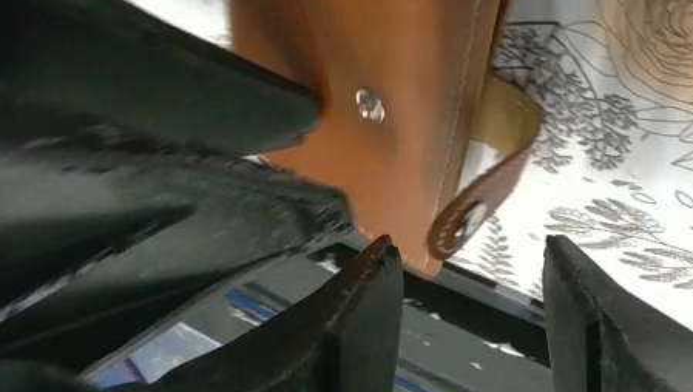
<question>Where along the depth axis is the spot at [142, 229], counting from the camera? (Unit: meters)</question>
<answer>Roughly 0.134 m</answer>
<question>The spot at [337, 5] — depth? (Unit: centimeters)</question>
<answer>Roughly 14.4 cm</answer>
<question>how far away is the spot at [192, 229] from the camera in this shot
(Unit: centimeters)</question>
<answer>Roughly 13.8 cm</answer>
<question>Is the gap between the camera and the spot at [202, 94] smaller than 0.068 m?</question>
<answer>No</answer>
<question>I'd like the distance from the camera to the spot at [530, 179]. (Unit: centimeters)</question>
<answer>Roughly 17.3 cm</answer>
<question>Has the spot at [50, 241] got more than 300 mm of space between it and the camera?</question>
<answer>No</answer>
